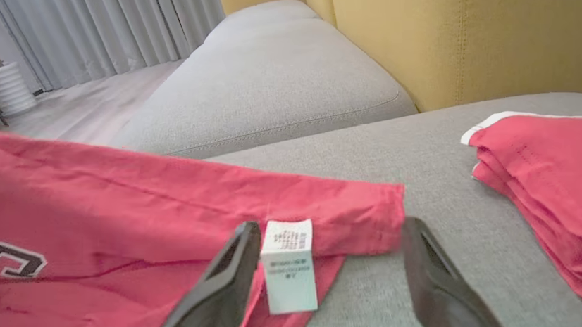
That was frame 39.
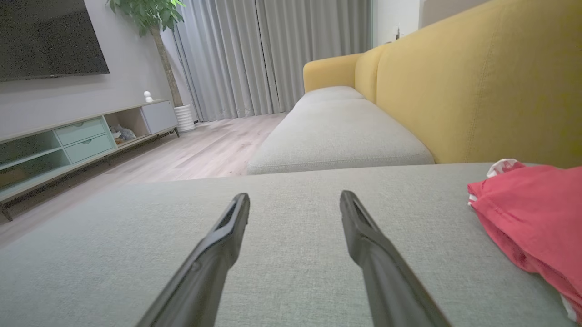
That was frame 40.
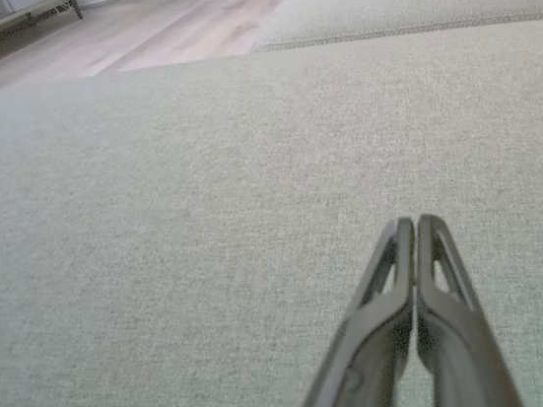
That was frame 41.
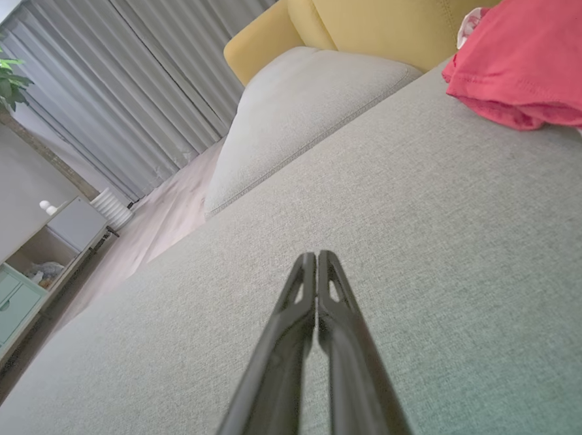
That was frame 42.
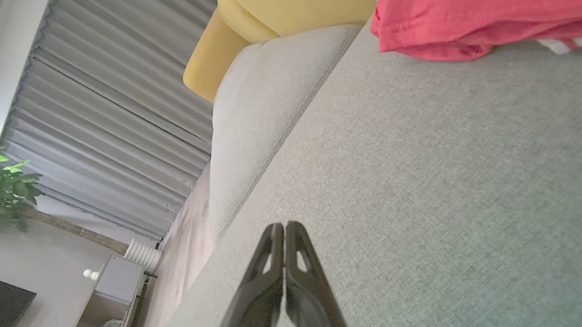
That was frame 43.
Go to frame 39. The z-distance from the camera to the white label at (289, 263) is 169 mm.
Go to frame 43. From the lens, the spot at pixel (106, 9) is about 3198 mm away.
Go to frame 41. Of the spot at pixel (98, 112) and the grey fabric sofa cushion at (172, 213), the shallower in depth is the grey fabric sofa cushion at (172, 213).
